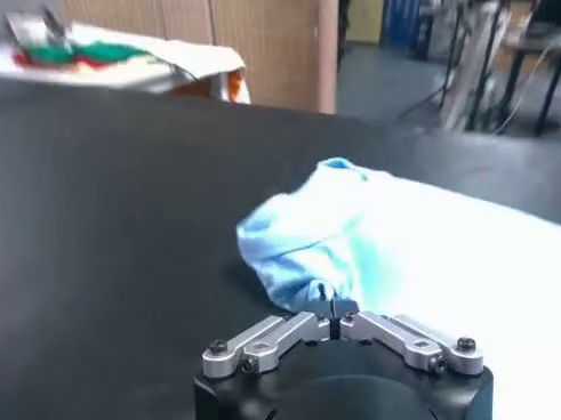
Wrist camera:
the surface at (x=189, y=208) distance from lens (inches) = 13.9
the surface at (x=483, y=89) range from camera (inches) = 77.2
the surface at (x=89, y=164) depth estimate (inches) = 17.5
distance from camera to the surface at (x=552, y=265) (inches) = 9.7
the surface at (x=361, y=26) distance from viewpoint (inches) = 259.1
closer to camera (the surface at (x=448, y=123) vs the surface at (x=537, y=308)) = surface at (x=537, y=308)
